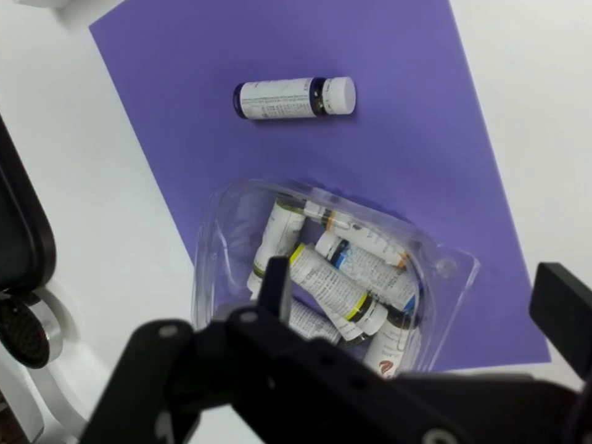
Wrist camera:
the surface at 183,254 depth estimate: 16.0 inches
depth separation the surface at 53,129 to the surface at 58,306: 3.7 inches
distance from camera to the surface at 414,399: 3.0 inches
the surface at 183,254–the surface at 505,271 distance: 10.4 inches
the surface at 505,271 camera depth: 10.9 inches
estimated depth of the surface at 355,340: 12.7 inches
